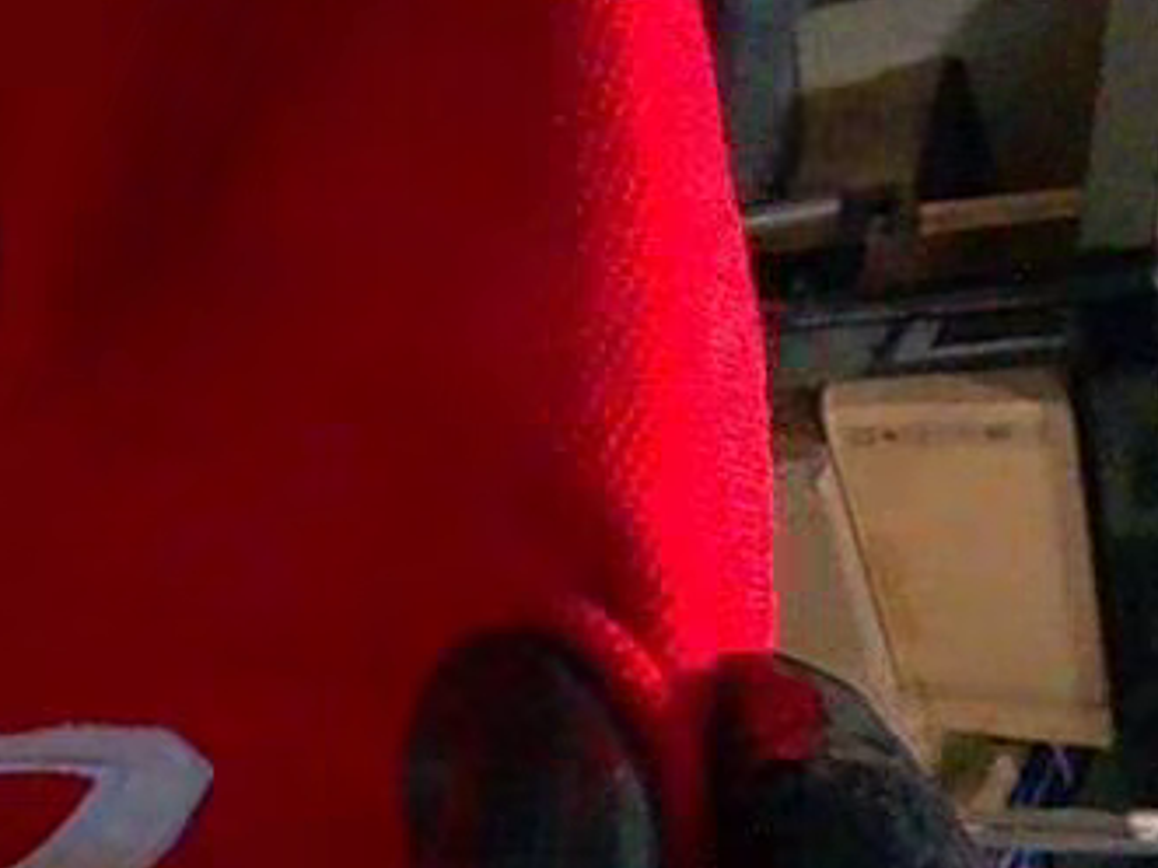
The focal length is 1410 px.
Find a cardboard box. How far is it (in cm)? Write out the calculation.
Location: (956, 467)
Opposite edges: (870, 579), (1088, 550)
Size in pixels = sqrt((1088 - 870)^2 + (579 - 550)^2) = 220 px
Actual size: about 18.5 cm
Depth = focal length * actual size / size in pixels = 1410 * 18.5 / 220 = 118.6 cm
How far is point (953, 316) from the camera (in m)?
1.050
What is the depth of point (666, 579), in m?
0.087
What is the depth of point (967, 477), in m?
1.144
